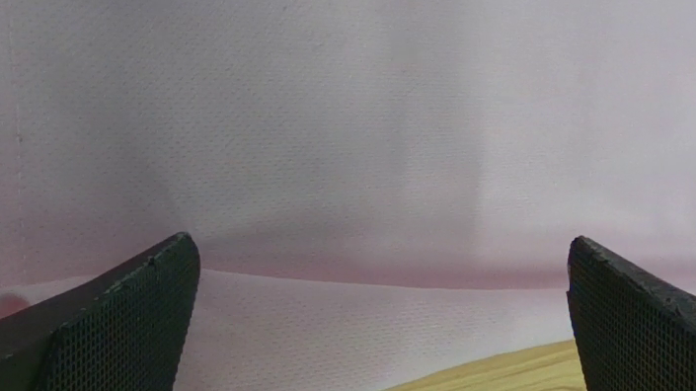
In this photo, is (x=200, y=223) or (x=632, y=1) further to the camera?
(x=632, y=1)

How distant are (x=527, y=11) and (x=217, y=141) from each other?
0.331ft

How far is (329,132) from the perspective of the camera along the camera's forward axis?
0.558 feet

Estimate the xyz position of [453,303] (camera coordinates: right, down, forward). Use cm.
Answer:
(3.4, 3.4, 20.5)

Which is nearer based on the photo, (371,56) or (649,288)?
(649,288)

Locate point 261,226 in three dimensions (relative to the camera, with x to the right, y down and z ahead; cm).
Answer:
(-2.2, 0.8, 16.8)

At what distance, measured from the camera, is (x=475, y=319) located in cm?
21.0

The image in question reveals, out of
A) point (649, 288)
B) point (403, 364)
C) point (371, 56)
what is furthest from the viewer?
point (403, 364)

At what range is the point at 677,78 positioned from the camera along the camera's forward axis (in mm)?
228

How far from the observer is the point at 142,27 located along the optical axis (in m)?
0.142

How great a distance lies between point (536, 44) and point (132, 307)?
141mm

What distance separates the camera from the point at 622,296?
112mm

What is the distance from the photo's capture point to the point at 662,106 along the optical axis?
9.01 inches

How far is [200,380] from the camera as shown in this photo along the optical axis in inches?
6.75

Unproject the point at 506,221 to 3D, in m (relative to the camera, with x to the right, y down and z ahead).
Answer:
(0.052, 0.008, 0.208)

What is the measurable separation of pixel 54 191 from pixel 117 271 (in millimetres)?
34

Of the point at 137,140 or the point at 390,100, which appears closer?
the point at 137,140

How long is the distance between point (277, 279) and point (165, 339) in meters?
0.050

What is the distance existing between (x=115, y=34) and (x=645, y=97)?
0.584 ft

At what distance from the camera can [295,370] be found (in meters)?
0.183

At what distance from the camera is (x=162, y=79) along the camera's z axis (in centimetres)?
14.7

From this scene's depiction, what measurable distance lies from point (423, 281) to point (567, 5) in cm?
9.8

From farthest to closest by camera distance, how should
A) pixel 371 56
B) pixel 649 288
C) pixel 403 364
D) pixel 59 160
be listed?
1. pixel 403 364
2. pixel 371 56
3. pixel 59 160
4. pixel 649 288
